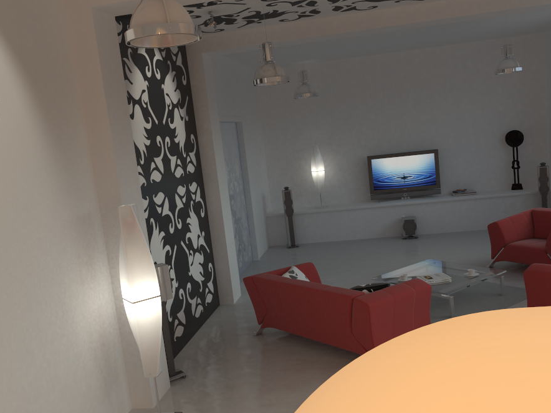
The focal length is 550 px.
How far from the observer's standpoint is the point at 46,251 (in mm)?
3764

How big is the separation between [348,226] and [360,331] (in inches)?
237

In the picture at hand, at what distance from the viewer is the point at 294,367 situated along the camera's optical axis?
205 inches

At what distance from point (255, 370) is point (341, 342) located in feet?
2.88

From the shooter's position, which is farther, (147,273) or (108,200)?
(108,200)

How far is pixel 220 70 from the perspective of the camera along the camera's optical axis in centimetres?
857

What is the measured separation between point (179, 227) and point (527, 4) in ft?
15.4

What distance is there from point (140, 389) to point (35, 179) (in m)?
2.05

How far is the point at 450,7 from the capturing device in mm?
6431

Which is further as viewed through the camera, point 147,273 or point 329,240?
point 329,240

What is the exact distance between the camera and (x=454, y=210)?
1035 centimetres

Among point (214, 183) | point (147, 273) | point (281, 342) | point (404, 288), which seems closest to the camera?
point (147, 273)

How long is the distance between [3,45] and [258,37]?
3.81 meters

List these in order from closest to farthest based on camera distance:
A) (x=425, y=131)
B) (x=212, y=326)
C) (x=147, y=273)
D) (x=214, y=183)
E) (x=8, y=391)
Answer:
(x=8, y=391) → (x=147, y=273) → (x=212, y=326) → (x=214, y=183) → (x=425, y=131)

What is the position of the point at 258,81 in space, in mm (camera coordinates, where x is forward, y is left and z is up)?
(5597, 172, 1254)

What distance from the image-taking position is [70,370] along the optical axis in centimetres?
391

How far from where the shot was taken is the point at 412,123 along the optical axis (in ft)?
35.5

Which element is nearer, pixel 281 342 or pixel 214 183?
pixel 281 342

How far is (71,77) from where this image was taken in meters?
4.29

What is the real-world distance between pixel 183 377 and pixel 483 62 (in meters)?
8.33

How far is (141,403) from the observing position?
4.72m

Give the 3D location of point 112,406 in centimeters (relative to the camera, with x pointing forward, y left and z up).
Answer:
(443, 131, -161)

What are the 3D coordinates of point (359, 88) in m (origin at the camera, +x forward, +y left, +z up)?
(10.91, -1.65, 2.33)
